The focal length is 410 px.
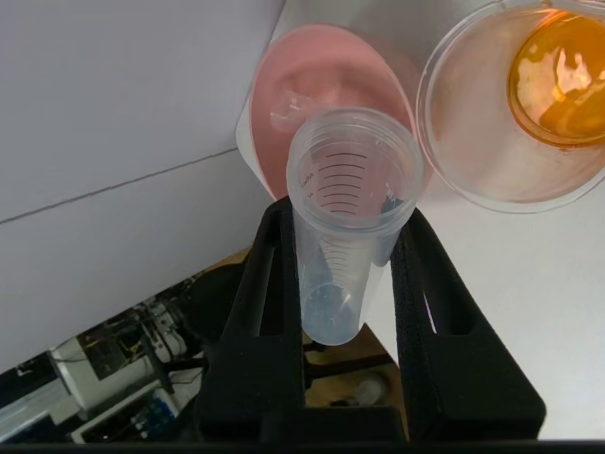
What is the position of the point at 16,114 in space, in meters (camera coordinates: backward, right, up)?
(-0.274, -0.192, 0.076)

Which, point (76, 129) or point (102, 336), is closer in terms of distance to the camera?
point (76, 129)

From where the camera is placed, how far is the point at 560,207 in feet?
0.82

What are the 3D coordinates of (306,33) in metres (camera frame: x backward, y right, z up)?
(-0.250, 0.003, 0.119)

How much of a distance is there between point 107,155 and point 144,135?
0.04 meters

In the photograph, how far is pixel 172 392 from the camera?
7.676 ft

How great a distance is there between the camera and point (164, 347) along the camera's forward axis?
2.45 m

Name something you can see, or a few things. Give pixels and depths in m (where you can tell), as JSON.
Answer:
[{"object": "beaker", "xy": [476, 145]}, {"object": "pink bowl", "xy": [288, 104], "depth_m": 0.319}, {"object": "empty clear test tube", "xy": [345, 208]}]

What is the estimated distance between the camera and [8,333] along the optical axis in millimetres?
503

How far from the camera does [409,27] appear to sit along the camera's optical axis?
27.5 cm

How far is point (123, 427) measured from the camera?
223.2cm

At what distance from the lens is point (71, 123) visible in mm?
309

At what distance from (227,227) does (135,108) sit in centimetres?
39.0

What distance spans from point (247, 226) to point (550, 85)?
1.993 feet

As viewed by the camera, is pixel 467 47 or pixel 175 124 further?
pixel 175 124

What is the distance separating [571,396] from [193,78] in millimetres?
389

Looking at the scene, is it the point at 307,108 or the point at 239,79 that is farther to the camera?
the point at 239,79

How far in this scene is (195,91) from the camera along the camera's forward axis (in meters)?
0.37
